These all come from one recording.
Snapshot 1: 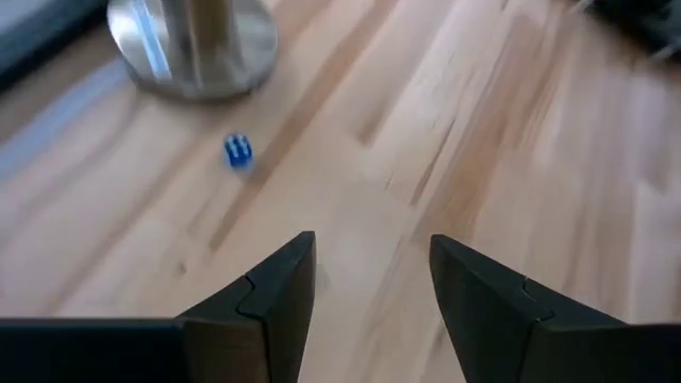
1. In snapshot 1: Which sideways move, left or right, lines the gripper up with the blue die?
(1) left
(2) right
(1)
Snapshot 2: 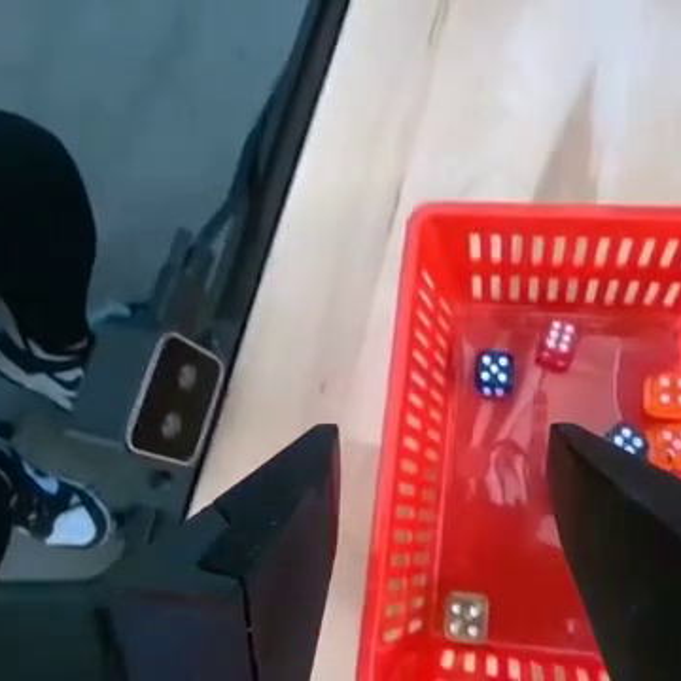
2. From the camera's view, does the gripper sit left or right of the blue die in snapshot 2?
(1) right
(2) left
(2)
